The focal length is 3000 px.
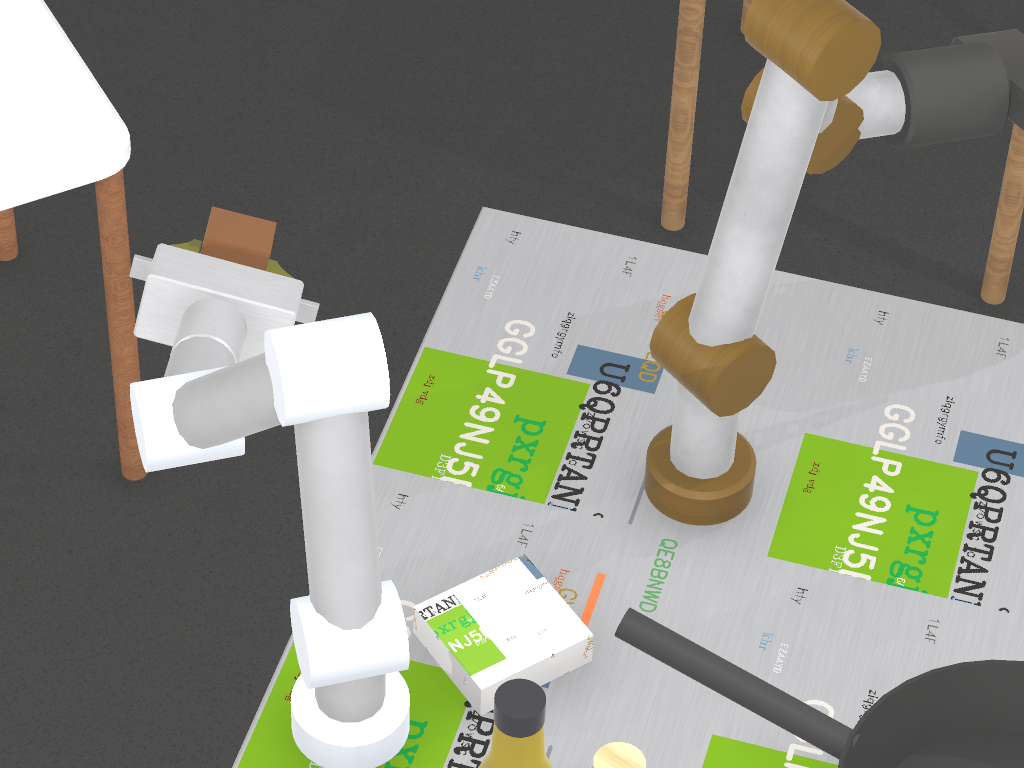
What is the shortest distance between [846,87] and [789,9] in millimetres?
64

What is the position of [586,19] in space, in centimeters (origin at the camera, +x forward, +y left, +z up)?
(377.0, -9.4, 45.8)

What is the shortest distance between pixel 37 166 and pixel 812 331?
0.904 meters

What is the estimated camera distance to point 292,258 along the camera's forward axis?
3.446 meters

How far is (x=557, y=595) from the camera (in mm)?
2049

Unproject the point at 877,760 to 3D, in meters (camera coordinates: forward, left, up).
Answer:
(1.971, -0.240, -0.247)

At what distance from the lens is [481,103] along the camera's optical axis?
11.973ft

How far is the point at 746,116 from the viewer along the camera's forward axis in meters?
2.143

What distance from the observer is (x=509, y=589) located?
2052mm

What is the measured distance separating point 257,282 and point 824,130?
41.1cm

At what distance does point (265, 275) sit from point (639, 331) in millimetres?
322

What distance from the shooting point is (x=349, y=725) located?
1.958 meters

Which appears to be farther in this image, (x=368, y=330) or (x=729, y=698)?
(x=729, y=698)

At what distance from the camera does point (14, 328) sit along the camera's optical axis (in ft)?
10.999

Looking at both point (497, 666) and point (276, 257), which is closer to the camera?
point (497, 666)

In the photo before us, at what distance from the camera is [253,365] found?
1.864 meters

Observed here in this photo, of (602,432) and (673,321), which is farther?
(602,432)
